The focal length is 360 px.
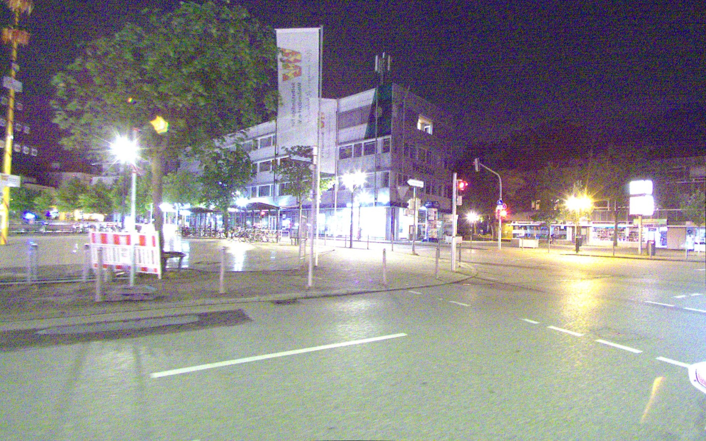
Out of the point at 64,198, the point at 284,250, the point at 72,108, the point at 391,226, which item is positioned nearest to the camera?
the point at 72,108

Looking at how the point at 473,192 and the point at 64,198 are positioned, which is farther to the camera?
the point at 64,198

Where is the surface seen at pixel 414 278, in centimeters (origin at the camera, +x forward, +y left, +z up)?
(1004, -164, -148)

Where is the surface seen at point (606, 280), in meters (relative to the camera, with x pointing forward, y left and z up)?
(10.91, -7.57, -1.66)

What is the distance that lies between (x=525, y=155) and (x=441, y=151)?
31410 millimetres

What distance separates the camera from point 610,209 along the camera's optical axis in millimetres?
40890

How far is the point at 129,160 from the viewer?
638 centimetres

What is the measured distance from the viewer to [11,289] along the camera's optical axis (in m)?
6.71

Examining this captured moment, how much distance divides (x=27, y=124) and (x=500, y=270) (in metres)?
24.7

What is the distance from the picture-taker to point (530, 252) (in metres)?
22.8

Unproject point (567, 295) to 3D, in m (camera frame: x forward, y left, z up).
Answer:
(8.12, -4.76, -1.56)

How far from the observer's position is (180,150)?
9912mm

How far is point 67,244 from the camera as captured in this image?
17253 millimetres

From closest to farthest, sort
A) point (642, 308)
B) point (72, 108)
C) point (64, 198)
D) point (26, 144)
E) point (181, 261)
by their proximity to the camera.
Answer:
point (642, 308)
point (72, 108)
point (181, 261)
point (26, 144)
point (64, 198)

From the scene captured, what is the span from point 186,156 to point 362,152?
1327 inches

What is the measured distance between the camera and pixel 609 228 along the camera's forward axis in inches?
1844

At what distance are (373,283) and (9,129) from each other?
21.1 m

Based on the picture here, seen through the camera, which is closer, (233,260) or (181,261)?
(181,261)

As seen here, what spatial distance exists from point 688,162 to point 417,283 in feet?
161

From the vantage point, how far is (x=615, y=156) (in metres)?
40.7

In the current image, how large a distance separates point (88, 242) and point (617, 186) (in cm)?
4638

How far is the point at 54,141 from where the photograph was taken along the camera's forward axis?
25.8ft

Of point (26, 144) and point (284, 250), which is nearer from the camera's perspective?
point (284, 250)
